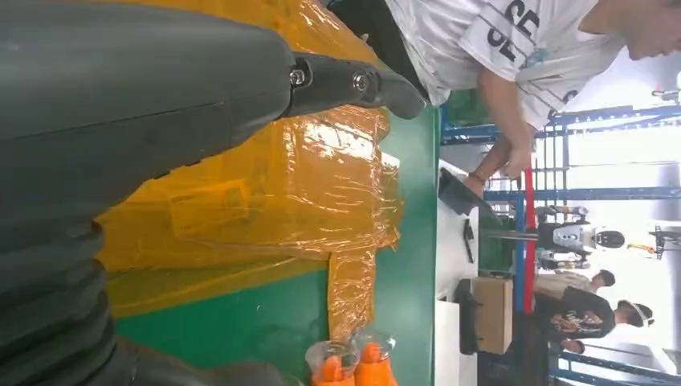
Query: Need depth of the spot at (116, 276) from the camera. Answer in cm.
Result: The spot at (116, 276) sits about 23.3 cm away.
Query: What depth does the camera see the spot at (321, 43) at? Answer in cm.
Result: I'd estimate 43.6 cm.
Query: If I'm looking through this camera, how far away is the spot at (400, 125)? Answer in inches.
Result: Its depth is about 25.1 in.
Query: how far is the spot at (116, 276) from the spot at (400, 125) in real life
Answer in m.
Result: Straight line: 0.515 m.
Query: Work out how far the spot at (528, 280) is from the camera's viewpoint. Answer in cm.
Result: That's 189.7 cm.
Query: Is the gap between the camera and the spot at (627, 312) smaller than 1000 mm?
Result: no
